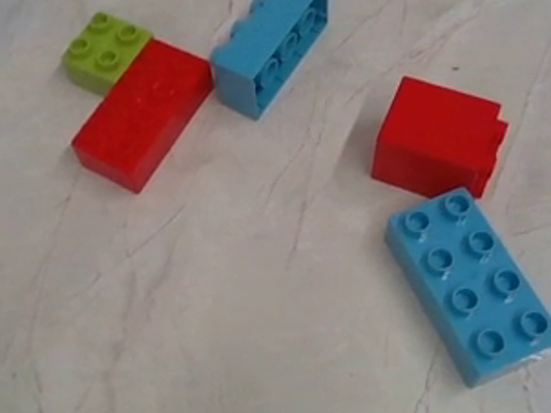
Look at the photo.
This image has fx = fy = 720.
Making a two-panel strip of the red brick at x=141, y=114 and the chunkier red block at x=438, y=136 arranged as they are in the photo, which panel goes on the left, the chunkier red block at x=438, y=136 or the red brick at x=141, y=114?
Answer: the red brick
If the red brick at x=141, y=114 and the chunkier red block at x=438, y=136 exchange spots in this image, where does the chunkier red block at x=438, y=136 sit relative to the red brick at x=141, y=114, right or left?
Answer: left
